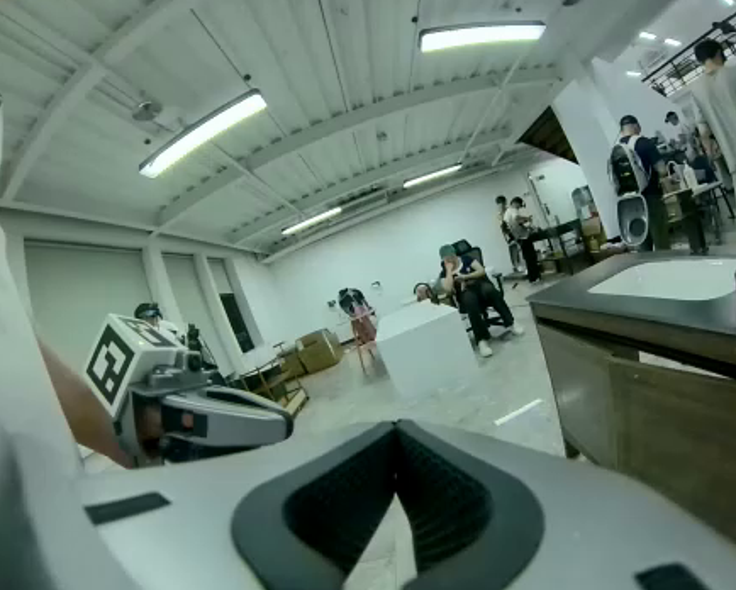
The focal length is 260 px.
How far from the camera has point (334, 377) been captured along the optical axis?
361.5cm

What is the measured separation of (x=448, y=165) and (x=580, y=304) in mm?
4637

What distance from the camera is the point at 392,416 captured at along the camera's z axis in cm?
192.4

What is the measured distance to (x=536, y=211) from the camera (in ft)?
13.60

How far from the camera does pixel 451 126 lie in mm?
3453

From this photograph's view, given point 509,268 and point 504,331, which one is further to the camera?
point 509,268

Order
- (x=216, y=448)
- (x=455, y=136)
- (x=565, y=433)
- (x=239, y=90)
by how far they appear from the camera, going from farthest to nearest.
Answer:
1. (x=455, y=136)
2. (x=239, y=90)
3. (x=565, y=433)
4. (x=216, y=448)

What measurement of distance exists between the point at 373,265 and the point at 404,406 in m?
2.89

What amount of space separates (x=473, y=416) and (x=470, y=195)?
13.326 ft

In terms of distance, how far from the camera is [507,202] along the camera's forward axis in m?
4.24

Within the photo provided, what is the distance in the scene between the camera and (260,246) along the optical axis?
4.68m

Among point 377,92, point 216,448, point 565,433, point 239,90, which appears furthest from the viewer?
point 377,92

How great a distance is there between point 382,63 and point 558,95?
2.77 metres

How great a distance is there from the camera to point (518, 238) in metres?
3.87

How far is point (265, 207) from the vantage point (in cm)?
403.1

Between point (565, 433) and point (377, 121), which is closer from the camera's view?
point (565, 433)

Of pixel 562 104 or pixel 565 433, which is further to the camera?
pixel 562 104

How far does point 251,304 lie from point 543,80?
5791 millimetres

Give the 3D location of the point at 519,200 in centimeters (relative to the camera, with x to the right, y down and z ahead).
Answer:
(265.1, -169.3, 389.9)

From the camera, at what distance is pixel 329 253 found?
4.59m

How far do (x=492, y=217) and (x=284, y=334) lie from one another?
443.5 cm

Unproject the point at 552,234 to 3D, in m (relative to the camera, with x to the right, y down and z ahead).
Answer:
(2.929, -0.988, 3.430)

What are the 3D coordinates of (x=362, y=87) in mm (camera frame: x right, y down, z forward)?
(-111, -2133, 2222)
